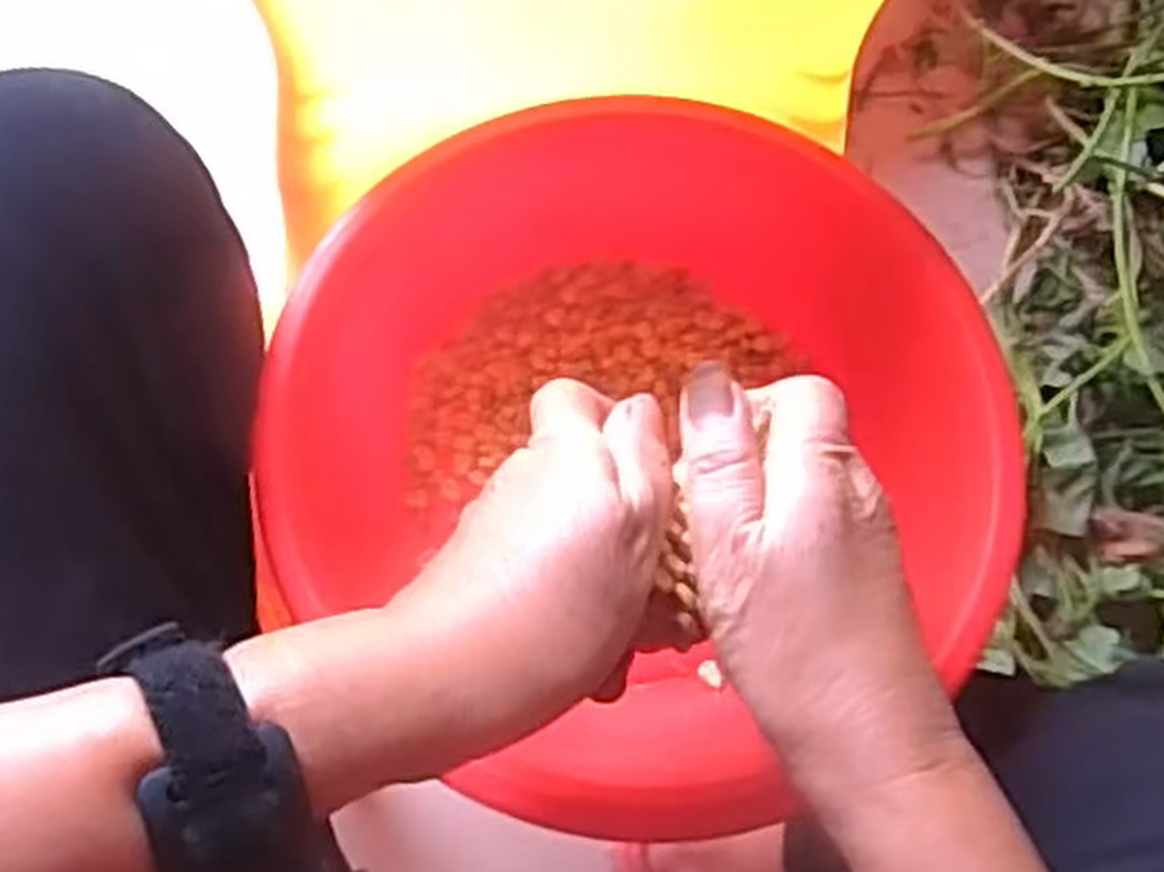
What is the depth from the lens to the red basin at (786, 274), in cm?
48.5
